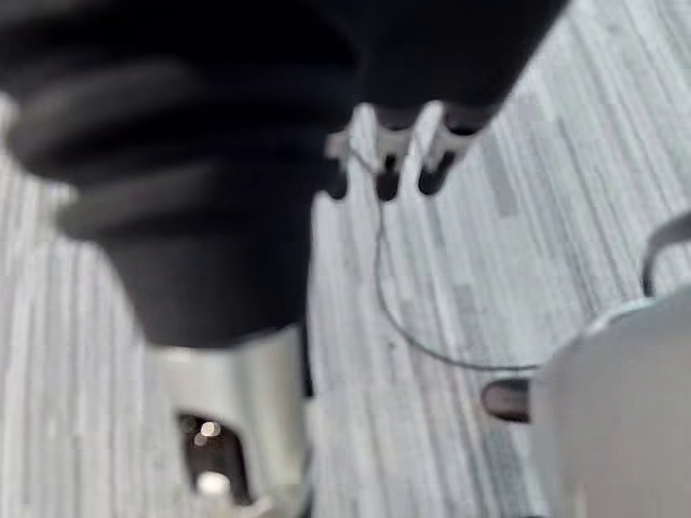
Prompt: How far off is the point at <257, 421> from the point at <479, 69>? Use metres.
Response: 0.075

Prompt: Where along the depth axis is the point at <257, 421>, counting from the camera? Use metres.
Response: 0.060

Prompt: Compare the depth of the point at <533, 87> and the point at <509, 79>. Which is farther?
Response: point at <533, 87>

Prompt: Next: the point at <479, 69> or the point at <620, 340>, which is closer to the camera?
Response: point at <479, 69>

